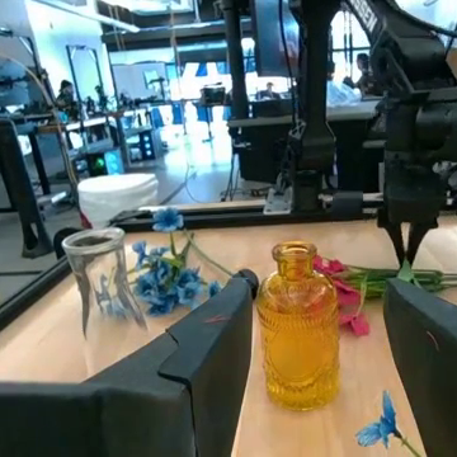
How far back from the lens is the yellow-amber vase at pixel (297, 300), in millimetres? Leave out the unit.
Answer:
308
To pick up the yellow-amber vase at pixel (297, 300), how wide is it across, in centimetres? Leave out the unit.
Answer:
6.1
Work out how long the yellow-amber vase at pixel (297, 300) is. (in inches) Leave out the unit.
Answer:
5.3
